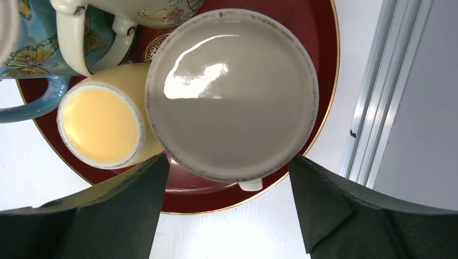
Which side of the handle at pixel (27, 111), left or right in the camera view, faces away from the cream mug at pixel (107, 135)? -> Left
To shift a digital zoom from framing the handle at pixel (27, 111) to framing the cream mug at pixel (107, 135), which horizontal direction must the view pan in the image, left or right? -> Right
